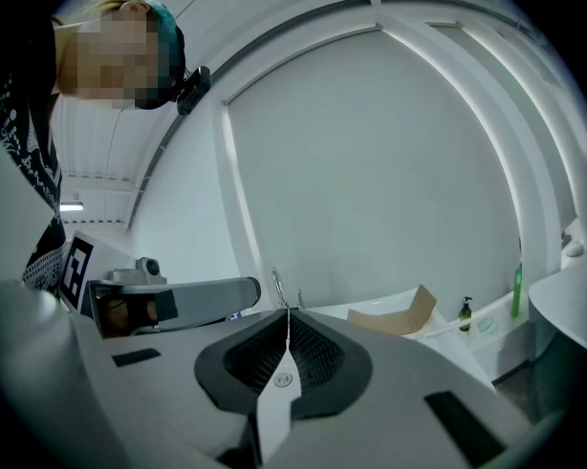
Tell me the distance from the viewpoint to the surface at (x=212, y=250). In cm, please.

Roughly 76.3 centimeters.

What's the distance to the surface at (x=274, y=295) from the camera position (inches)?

32.7 inches from the camera.

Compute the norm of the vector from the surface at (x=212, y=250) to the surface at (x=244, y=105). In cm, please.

~110.7 centimeters

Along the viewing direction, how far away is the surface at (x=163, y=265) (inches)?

It's roughly 41.9 inches from the lens.

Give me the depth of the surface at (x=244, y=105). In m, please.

Looks like 0.867 meters.

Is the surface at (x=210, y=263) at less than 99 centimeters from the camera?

Yep

